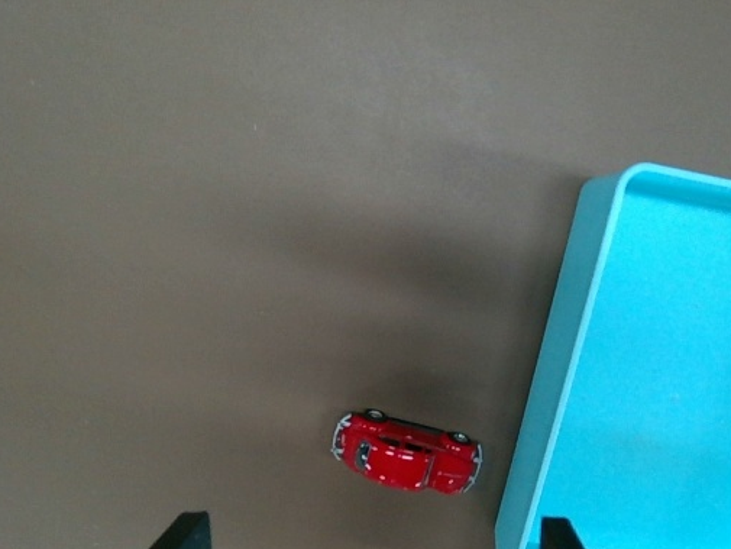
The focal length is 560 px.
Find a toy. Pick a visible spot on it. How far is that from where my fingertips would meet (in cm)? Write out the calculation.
Where the fingertips would meet: at (380, 530), depth: about 16.4 cm
Toy: at (400, 454), depth: about 41.2 cm
Ahead = object depth - fingertip depth = 41.2 - 16.4 = 24.8 cm
Right of the fingertips: about -0.2 cm
Down from the fingertips: about 3.4 cm
Total distance = sqrt(ahead^2 + right^2 + down^2) = sqrt(24.8^2 + (-0.2)^2 + 3.4^2) = 25.0 cm
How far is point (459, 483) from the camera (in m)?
0.43
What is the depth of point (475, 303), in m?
0.42
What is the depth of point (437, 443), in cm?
43.0
